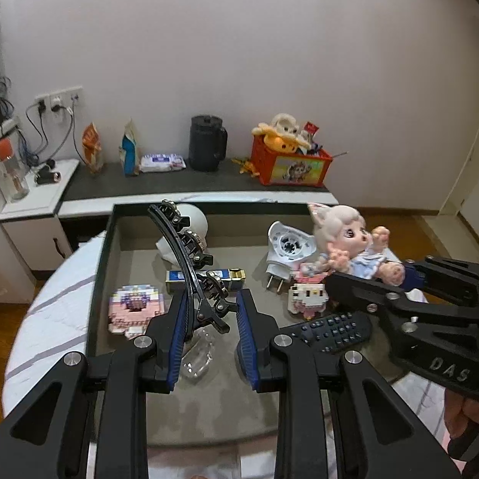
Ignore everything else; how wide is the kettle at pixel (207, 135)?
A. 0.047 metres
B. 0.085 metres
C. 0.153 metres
C
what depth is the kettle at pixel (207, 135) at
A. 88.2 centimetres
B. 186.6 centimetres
A
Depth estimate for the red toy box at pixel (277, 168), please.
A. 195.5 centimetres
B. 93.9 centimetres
B
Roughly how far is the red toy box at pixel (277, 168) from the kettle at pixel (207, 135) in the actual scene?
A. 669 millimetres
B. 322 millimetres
B
